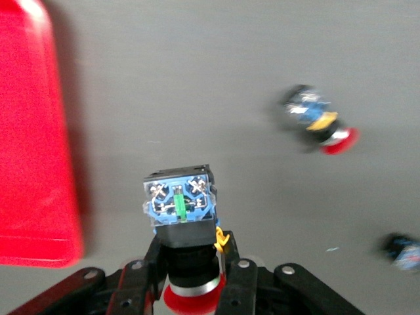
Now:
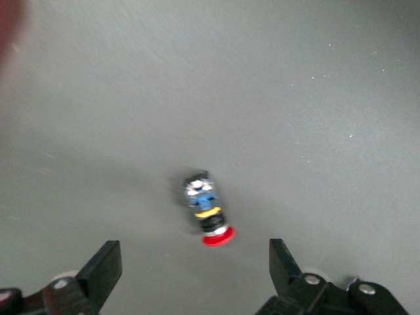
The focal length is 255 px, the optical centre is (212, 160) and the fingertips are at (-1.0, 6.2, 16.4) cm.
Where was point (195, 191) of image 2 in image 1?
[298, 106]
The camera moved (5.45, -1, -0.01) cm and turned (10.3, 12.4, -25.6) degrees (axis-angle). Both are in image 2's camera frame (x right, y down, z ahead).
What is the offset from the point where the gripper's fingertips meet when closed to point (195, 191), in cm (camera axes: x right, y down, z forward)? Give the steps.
Same point in image 1: (298, 106)
Lens distortion: small
With the camera's turn undone = (298, 106) rotated by (-10.3, -12.4, 25.6) degrees = (245, 181)
Disparity in x = 245 - 195 = 50 px
Pixels from centre = 245 - 212 = 33 px
Depth = (focal length × move right - pixels from centre × move ahead) / disparity = (255 × 5.45 - 33 × (-0.01)) / 50 = (1389.75 - (-0.33)) / 50 = 1390.08 / 50 = 27.8 cm
Right of the camera = (x - centre x) × depth / focal length = (195 - 212) × 27.8 / 255 = -1.9 cm
Down from the camera = (y - centre y) × depth / focal length = (191 - 160) × 27.8 / 255 = 3.4 cm
From the fingertips = (right, down, depth) - fingertips = (-1.9, 3.4, 27.8) - (-1.0, 6.2, 16.4) = (-0.9, -2.8, 11.4) cm
If I closed now, would that point be between the fingertips? no
